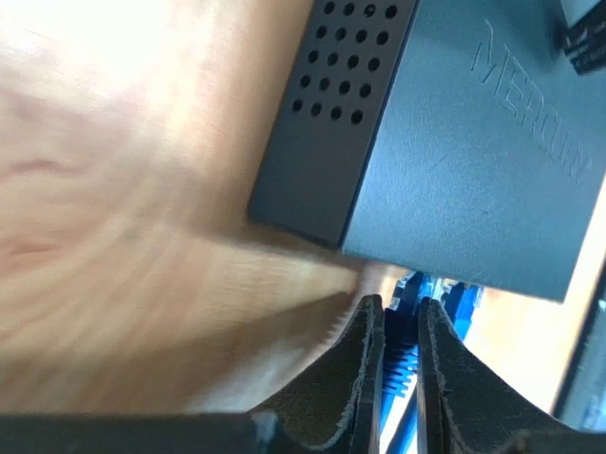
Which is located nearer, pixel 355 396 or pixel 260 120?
pixel 355 396

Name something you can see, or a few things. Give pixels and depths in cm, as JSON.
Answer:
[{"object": "blue plug", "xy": [400, 367], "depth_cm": 13.9}]

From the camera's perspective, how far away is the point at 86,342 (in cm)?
10.0

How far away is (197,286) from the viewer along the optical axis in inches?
4.48

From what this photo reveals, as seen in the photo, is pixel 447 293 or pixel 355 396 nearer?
pixel 355 396

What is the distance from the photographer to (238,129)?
0.364ft

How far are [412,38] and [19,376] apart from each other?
85 millimetres

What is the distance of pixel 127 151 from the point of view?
0.317 feet

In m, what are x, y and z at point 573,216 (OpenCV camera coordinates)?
(0.097, -0.004, 0.192)

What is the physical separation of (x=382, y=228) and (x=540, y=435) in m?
0.079

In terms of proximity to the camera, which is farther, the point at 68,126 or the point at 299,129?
the point at 299,129

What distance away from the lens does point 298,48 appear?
116 millimetres

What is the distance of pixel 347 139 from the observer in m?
0.105

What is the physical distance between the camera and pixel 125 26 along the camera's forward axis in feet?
0.299

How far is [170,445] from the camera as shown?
0.111 feet

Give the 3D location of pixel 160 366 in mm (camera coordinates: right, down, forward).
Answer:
(-26, 26, 112)

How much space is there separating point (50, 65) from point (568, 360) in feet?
1.177

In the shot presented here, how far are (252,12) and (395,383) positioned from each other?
89mm
